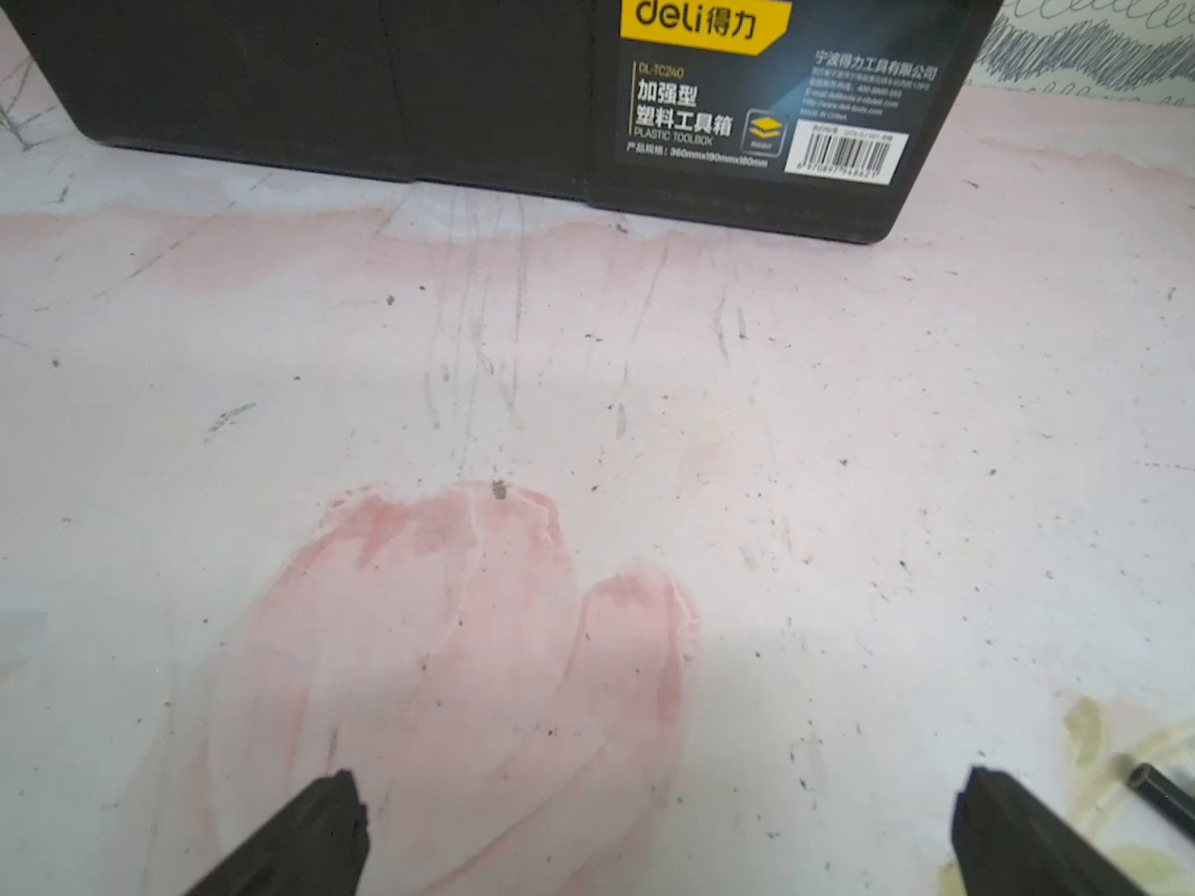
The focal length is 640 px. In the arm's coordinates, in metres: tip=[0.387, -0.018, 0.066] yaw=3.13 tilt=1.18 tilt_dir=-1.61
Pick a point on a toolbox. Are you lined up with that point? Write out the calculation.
Toolbox: pixel (707, 61)
Going straight down, the gripper lands at: (640, 878)
Offset right in the picture ≈ 0.014 m
Offset up in the picture ≈ 0.211 m
Picture right, in the arm's axes = (cos(yaw), sin(yaw)) = (cos(3.13), sin(3.13)) = (-1.000, 0.012)
Picture up, in the arm's axes = (-sin(yaw), cos(yaw)) = (-0.012, -1.000)
Move = offset right × picture right + offset up × picture up = 0.014 × (-1.000, 0.012) + 0.211 × (-0.012, -1.000) = (-0.017, -0.211) m
Target = tip + move = (0.387, -0.018) + (-0.017, -0.211) = (0.370, -0.229) m
Distance to move = √((-0.017)² + (-0.211)²) = 0.212 m
Lined up (within 0.02 m)? 0.212 ≥ 0.02, so no
